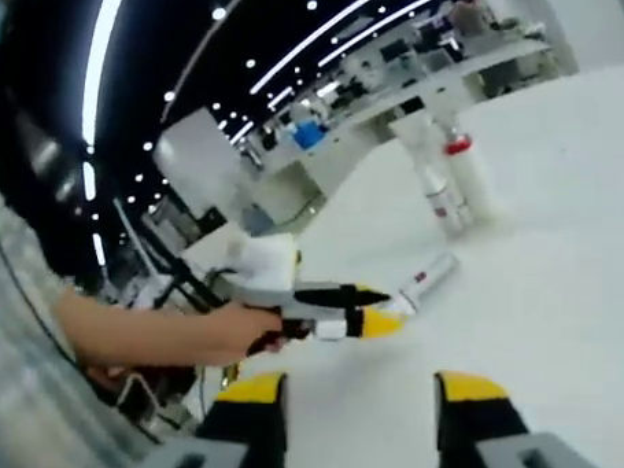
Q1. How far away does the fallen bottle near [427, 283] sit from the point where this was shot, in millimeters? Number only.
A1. 319

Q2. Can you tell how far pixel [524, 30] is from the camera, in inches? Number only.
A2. 106.4

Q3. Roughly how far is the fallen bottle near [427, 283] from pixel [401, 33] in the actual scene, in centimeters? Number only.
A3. 581.9

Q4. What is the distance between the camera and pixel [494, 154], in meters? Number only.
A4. 0.496

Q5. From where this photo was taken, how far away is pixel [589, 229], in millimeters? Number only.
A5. 214

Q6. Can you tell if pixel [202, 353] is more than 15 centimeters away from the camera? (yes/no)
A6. Yes

